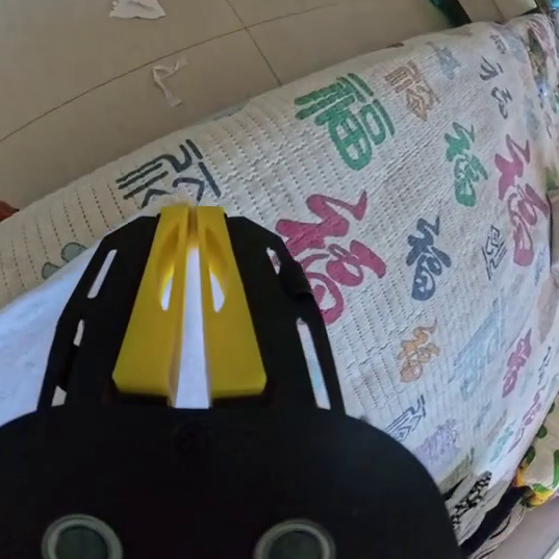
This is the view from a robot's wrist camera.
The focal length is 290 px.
Would you say point (418,413) is behind point (222,66), depth-wise, from the camera's view? No.
Would you say point (109,90) is behind point (122,172), depth-wise, from the camera's view? Yes.
Would you say point (8,346) is behind point (90,128), depth-wise, from the camera's view? No.
distance from camera to point (8,275)? 157 mm.
